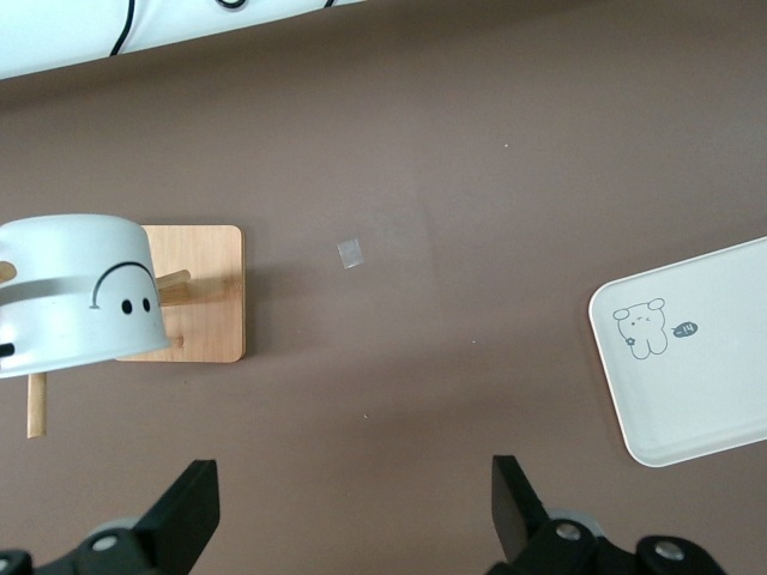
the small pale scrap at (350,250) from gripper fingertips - 39.2 cm
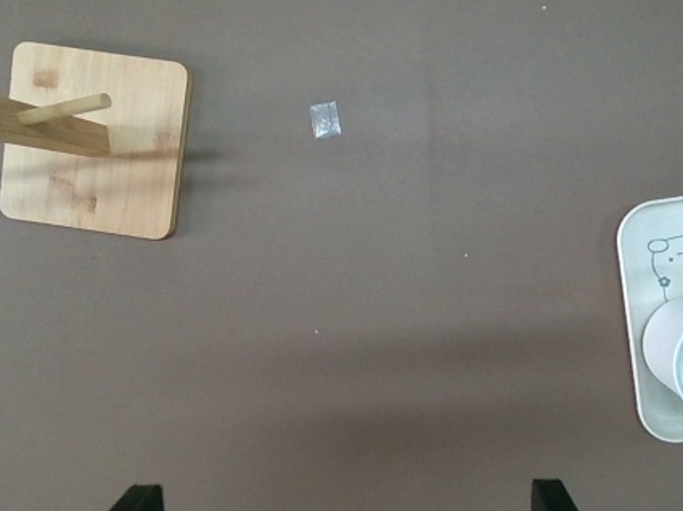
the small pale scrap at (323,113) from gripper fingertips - 44.1 cm
